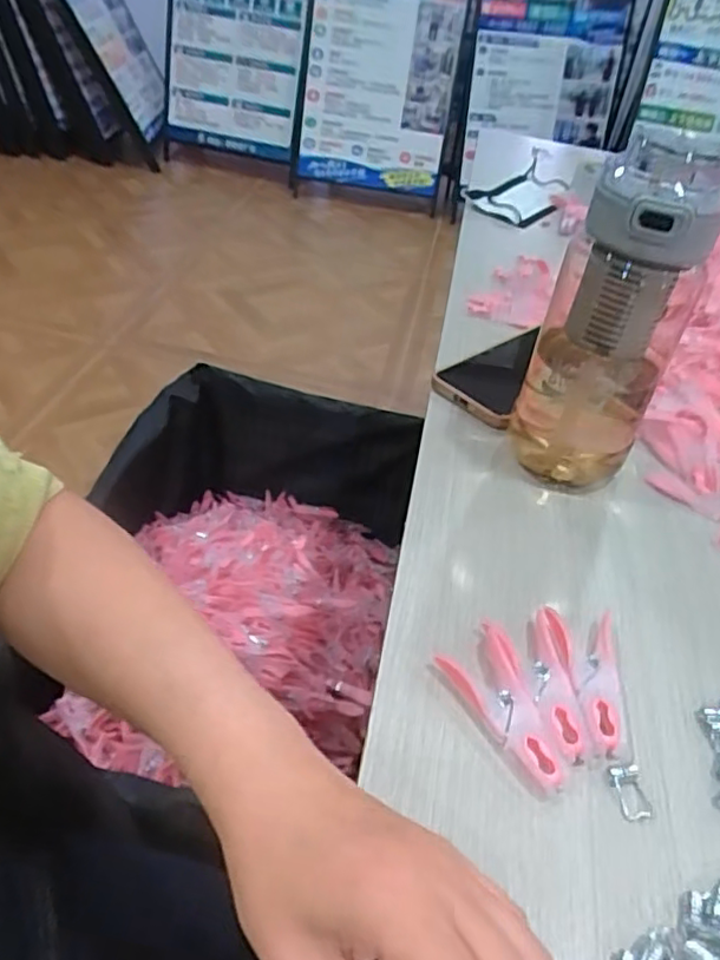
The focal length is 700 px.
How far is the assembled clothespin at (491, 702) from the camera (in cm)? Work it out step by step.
Edge pixels: (478, 647), (564, 777)
True span ~ 7.4 cm
Span in pixels = sqrt((564 - 478)**2 + (777 - 647)**2) = 156 px
Depth = focal length * true span / span in pixels = 700 * 7.4 / 156 = 33.2 cm
